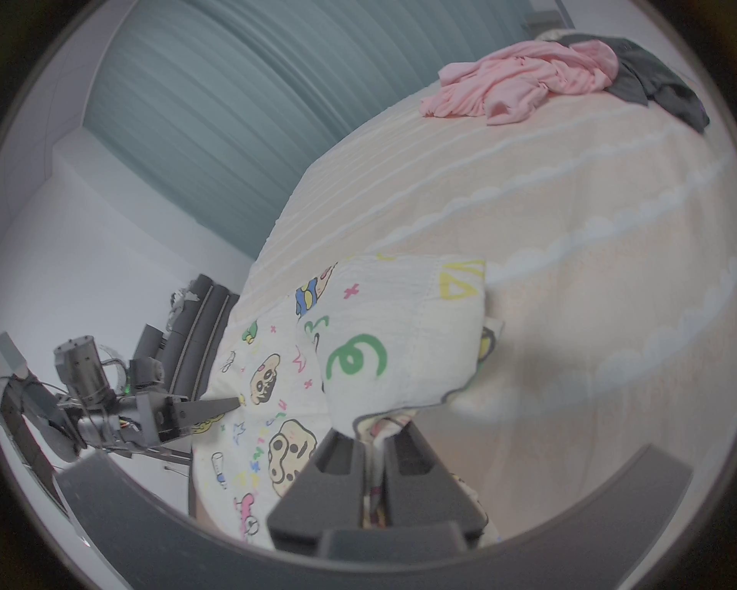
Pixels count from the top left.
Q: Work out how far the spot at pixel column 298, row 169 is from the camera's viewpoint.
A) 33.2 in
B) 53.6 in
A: B
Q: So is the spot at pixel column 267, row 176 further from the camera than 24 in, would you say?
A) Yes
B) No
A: A
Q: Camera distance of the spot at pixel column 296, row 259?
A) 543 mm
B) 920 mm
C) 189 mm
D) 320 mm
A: D
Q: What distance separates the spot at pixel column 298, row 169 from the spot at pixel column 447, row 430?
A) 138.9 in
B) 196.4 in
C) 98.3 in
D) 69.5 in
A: D
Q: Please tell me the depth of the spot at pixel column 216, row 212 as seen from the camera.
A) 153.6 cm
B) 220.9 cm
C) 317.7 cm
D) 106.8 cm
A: A
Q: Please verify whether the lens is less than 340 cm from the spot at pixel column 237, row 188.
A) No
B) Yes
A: B
